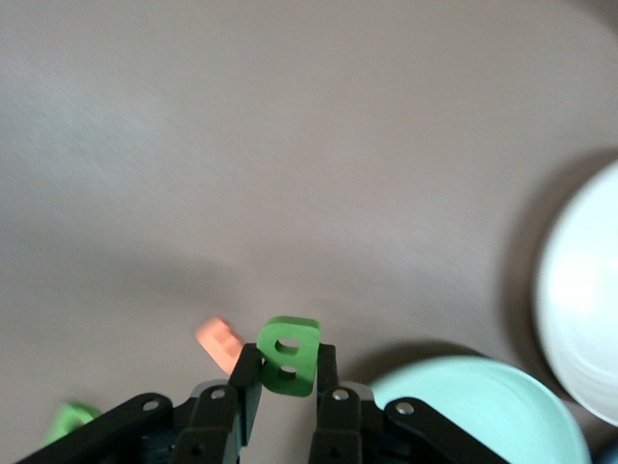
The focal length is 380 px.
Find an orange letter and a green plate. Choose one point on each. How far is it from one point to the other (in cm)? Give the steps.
Orange letter: at (220, 343), depth: about 23.6 cm
Green plate: at (483, 416), depth: about 26.0 cm
Gap in the image plane: about 18.7 cm
Depth gap = 26.0 - 23.6 = 2.4 cm
Straight-line distance = sqrt(gap in the image plane^2 + depth gap^2) = sqrt(18.7^2 + 2.4^2) = 18.9 cm
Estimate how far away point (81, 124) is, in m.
0.220
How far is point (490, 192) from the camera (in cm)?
25.6
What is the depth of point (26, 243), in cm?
22.1
